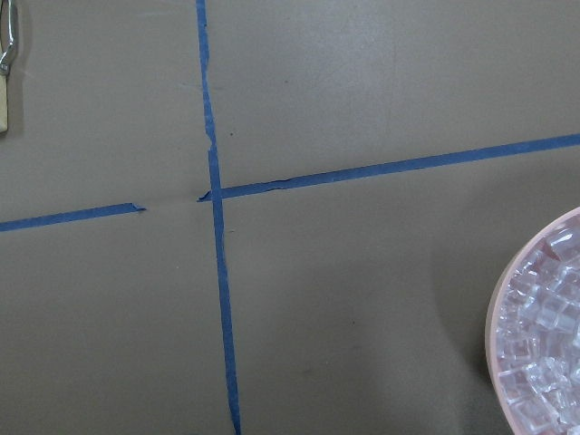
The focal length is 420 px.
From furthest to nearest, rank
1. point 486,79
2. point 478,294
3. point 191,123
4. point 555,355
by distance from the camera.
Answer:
point 191,123 → point 486,79 → point 478,294 → point 555,355

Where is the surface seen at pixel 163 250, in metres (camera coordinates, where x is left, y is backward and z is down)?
(0.123, -0.405, 0.033)

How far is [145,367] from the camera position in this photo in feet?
1.285

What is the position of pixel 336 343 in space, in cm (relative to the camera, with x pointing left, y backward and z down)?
(-4.0, -37.0, 11.3)

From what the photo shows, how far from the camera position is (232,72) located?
1.379 feet

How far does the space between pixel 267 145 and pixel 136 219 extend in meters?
0.149

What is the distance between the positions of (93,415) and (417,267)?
0.329 metres

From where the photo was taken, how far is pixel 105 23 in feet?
1.477

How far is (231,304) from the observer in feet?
1.273

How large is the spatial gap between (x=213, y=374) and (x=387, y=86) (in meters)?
0.312

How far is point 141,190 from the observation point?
41.7 cm

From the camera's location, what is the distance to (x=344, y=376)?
0.365 m

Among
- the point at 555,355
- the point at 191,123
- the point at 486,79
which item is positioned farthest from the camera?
the point at 191,123

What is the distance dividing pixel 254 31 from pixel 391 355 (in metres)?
0.337

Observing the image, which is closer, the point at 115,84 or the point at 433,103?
the point at 433,103

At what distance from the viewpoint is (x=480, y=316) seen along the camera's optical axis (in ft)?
1.166

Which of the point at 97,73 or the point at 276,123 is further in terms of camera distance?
the point at 97,73

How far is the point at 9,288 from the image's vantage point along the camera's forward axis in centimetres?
42.3

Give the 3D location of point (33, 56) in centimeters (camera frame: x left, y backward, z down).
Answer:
(28.2, -45.8, -17.5)

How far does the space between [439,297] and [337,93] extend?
0.209 m

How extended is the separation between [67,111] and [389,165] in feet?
1.105

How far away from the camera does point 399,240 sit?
1.227 feet

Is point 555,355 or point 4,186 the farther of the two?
point 4,186
